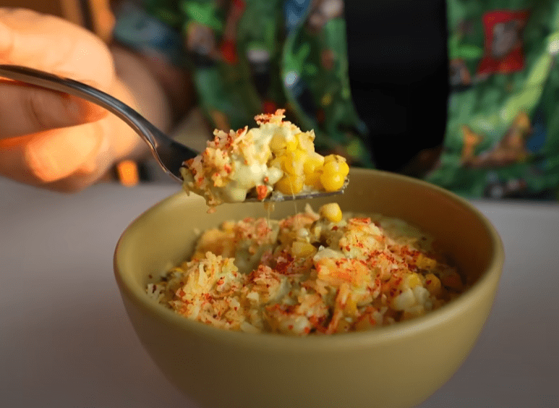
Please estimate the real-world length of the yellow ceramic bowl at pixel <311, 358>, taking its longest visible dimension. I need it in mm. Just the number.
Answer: 129
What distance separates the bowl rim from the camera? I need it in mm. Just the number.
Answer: 251
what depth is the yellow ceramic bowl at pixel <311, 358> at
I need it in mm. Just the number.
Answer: 251
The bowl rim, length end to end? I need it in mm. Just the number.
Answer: 128
